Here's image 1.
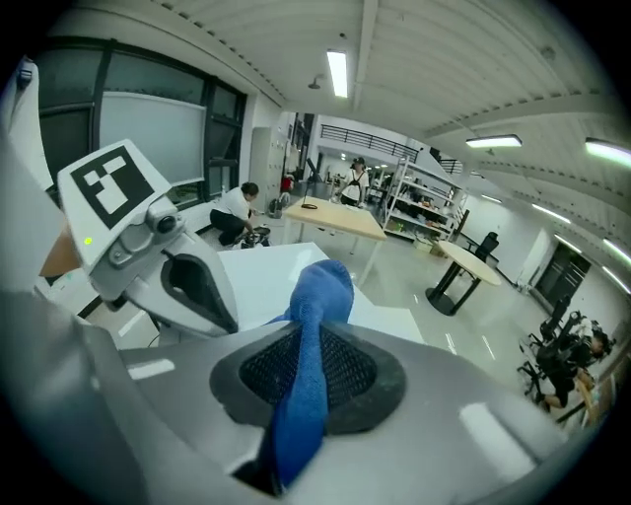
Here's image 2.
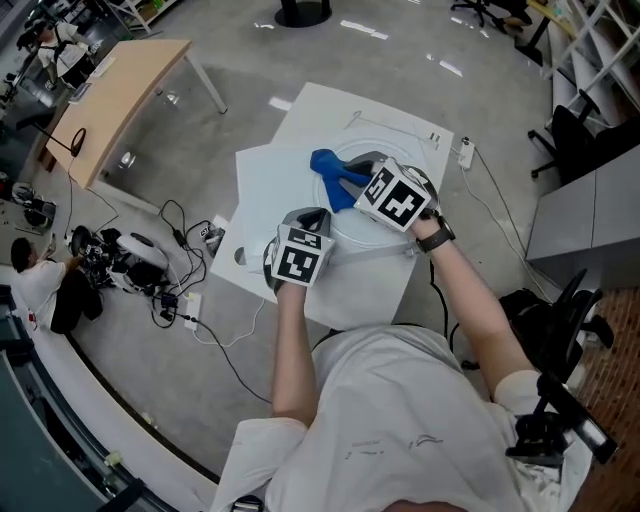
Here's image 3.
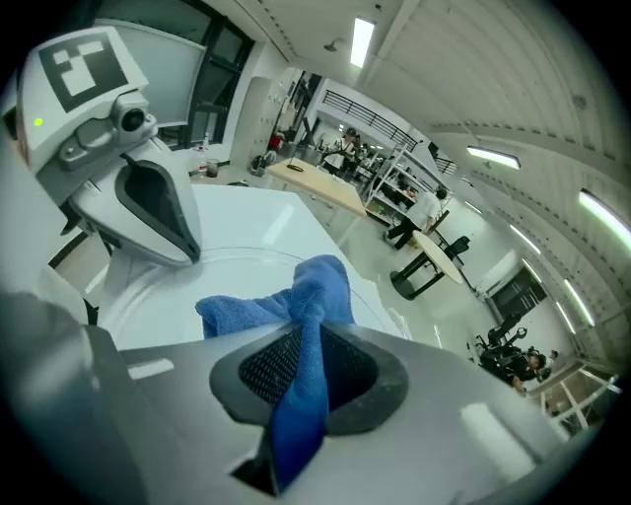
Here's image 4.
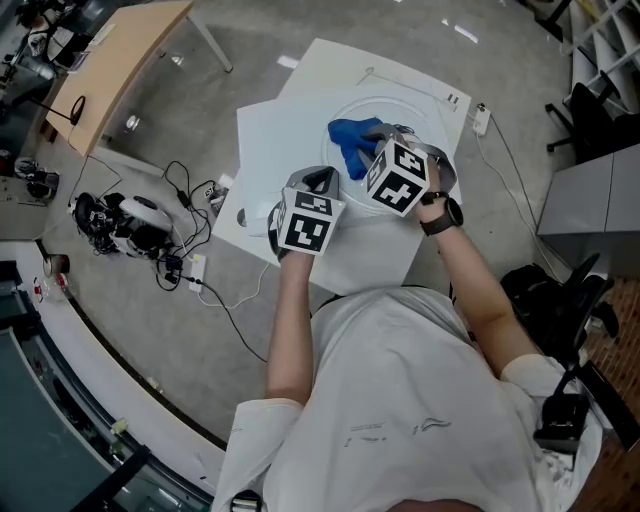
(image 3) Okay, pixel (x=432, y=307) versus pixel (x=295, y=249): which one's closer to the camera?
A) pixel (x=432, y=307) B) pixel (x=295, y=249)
B)
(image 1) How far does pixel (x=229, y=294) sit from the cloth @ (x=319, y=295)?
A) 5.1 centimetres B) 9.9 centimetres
B)
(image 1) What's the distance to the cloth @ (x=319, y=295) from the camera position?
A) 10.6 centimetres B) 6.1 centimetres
A)
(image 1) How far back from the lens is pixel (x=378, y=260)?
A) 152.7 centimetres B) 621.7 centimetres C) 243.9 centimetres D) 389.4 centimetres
C)
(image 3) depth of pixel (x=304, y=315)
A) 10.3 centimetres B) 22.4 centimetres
A)
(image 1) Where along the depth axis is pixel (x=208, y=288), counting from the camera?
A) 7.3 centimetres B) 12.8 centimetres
B)
